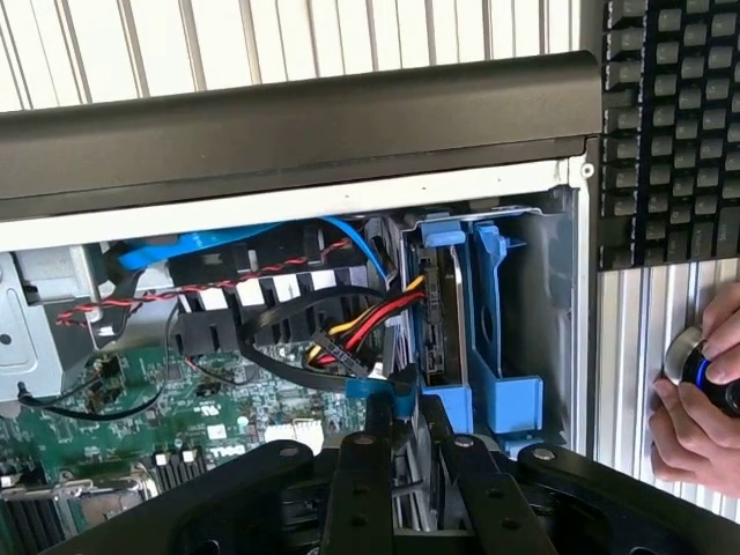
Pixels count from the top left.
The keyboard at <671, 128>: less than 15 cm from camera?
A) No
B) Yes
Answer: A)
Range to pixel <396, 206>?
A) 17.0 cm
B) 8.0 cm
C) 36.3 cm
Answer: A)
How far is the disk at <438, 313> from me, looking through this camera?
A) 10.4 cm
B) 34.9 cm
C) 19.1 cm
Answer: C)
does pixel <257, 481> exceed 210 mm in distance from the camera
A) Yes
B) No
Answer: B)
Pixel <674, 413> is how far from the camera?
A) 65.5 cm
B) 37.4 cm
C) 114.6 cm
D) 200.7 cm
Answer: B)
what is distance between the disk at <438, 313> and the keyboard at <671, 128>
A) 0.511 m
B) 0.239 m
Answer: B)
